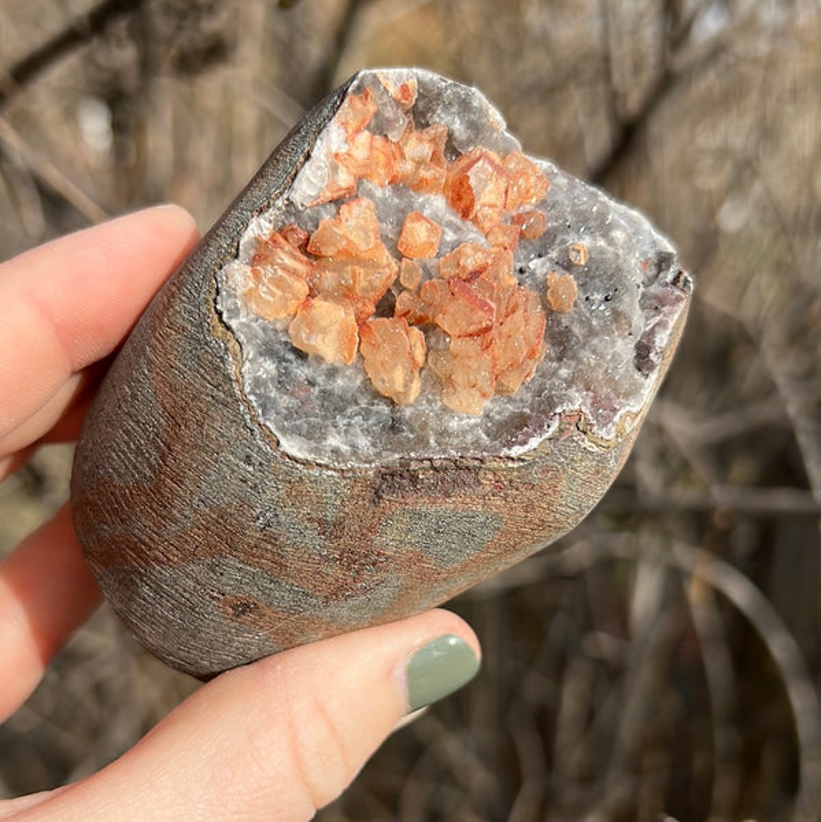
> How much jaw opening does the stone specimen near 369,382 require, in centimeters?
6.9 centimeters or so.
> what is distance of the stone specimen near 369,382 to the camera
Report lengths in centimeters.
18.2 centimeters, roughly.
